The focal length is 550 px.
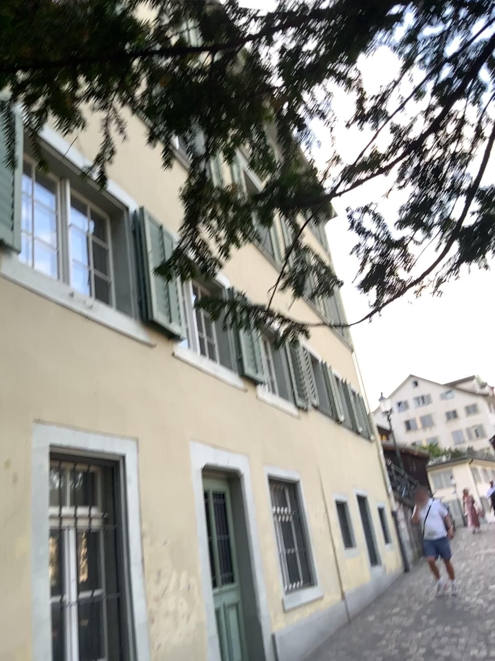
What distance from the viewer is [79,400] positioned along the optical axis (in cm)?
395

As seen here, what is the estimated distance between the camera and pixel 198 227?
118 centimetres

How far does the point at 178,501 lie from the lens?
477cm

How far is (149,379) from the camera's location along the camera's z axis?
4.94 meters

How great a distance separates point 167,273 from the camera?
125cm

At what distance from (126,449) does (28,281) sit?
146cm

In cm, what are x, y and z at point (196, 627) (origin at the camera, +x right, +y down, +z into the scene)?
(-43, 244, 452)

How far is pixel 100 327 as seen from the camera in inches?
173

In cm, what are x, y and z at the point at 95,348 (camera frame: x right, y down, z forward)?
(-119, 15, 428)

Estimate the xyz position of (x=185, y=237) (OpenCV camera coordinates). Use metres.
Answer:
(-0.14, -0.20, 1.20)

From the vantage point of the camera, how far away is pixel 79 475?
3.93 m

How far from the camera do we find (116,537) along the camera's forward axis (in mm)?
4062

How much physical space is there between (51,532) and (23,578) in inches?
23.0

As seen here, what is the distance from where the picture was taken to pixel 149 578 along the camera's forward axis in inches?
164
